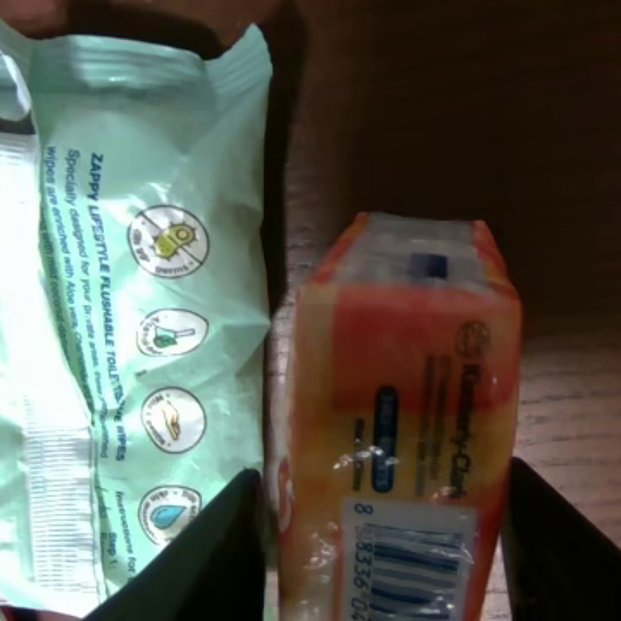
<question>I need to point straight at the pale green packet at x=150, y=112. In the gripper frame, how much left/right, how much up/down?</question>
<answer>The gripper should go 0.035 m left and 0.063 m up.</answer>
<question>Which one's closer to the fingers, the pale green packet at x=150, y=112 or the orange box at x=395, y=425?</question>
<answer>The orange box is nearest.</answer>
